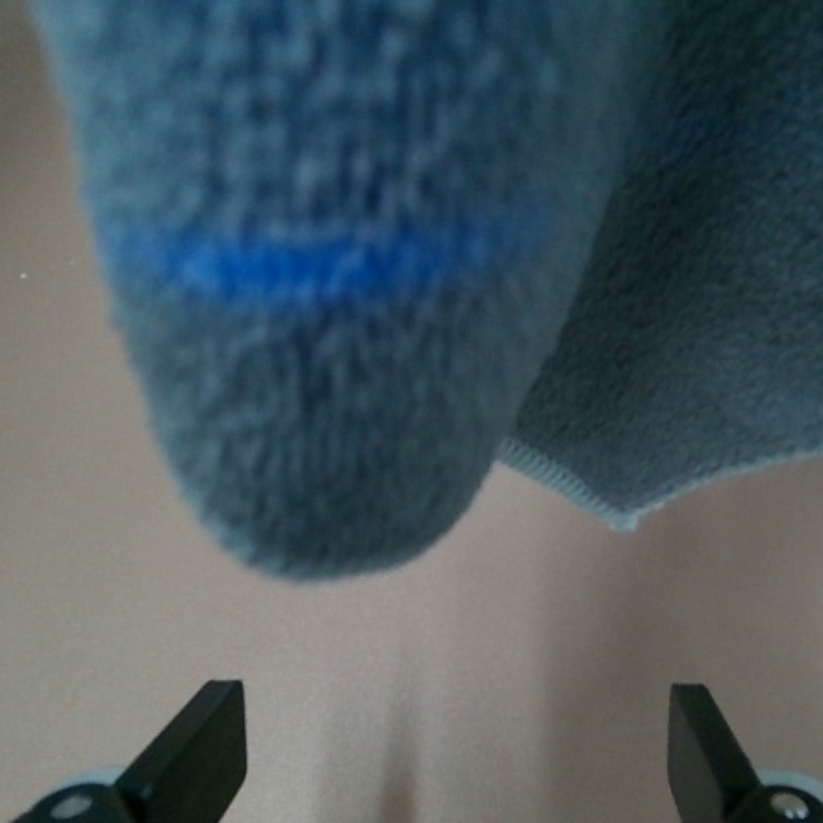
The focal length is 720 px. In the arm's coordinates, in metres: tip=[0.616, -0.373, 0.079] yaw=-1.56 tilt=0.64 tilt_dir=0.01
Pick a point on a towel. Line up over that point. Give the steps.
Towel: pixel (651, 251)
Where the gripper would land: (478, 752)
Error right in the picture ≈ 0.038 m
Error up in the picture ≈ 0.058 m
Picture right, in the arm's axes = (cos(yaw), sin(yaw)) = (cos(-1.56), sin(-1.56)) = (0.011, -1.000)
Picture up, in the arm's axes = (-sin(yaw), cos(yaw)) = (1.000, 0.011)
Move = error right × picture right + error up × picture up = 0.038 × (0.011, -1.000) + 0.058 × (1.000, 0.011) = (0.058, -0.037) m
Goal = tip + move = (0.616, -0.373) + (0.058, -0.037) = (0.674, -0.410) m
Length of the move = √(0.058² + (-0.037)²) = 0.069 m
Lined up to begin with (within 0.02 m)? 0.069 ≥ 0.02, so no
